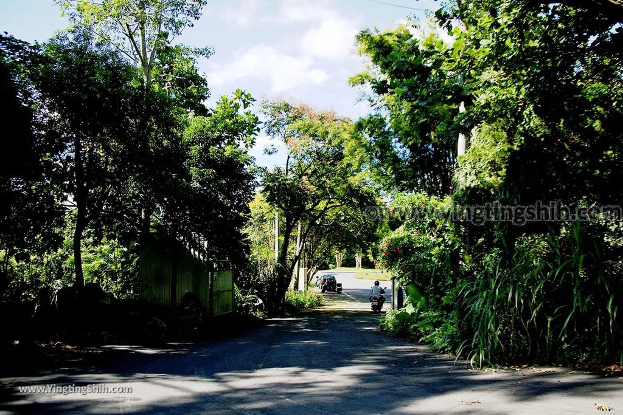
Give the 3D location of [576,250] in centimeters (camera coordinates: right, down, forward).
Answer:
(441, 72, 748)

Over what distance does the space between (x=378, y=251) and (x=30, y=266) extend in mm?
9555

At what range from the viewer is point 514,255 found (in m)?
8.38

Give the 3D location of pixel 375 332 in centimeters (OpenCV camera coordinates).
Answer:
(191, 373, 1338)

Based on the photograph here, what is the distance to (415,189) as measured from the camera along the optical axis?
14539 mm

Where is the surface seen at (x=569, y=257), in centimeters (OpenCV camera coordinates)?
(437, 84, 760)

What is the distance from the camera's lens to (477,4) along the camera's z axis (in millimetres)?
8102

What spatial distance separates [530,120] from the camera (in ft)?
29.7

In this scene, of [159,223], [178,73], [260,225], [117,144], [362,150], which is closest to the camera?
[117,144]

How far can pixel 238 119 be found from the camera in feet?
57.3

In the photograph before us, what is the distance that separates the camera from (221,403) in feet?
18.8

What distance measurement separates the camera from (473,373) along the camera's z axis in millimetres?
7055

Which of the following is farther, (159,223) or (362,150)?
(362,150)

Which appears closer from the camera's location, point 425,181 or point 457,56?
point 457,56

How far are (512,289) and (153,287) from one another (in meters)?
11.5

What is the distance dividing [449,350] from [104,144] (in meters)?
9.14

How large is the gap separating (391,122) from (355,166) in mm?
3263

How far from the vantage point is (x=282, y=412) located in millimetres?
5289

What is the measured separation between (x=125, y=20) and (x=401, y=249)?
13971mm

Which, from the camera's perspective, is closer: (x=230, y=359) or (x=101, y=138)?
(x=230, y=359)

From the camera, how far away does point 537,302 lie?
291 inches

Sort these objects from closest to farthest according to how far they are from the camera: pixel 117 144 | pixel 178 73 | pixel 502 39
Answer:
pixel 502 39, pixel 117 144, pixel 178 73

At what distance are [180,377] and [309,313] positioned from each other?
15.7m
